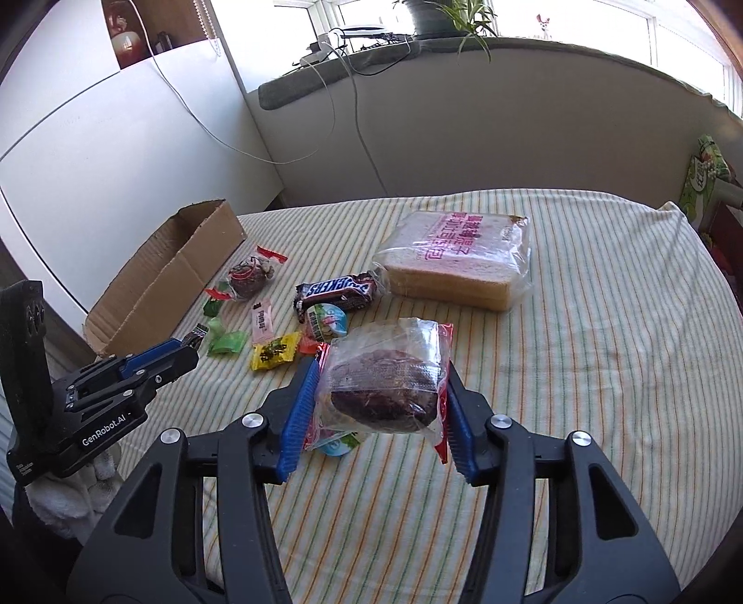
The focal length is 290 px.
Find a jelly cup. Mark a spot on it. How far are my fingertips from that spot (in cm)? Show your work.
Where the fingertips would meet: at (376, 372), depth ≈ 12.9 cm
Jelly cup: at (324, 320), depth ≈ 20.9 cm
Forward = object depth − fingertip depth = 20.9 − 12.9 = 8.0 cm
Right of the fingertips ≈ -3.7 cm
Down from the fingertips ≈ -1.6 cm
Distance = √(forward² + right² + down²) = √(8.0² + (-3.7)² + (-1.6)²) = 9.0 cm
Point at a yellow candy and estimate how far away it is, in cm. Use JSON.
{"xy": [274, 351], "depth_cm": 21.2}
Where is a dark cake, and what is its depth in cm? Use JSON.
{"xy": [385, 376], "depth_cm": 9.1}
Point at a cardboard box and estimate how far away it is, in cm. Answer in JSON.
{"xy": [171, 273], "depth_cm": 25.9}
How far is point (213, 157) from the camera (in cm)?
52.7
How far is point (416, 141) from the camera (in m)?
0.568
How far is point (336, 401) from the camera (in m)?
0.092
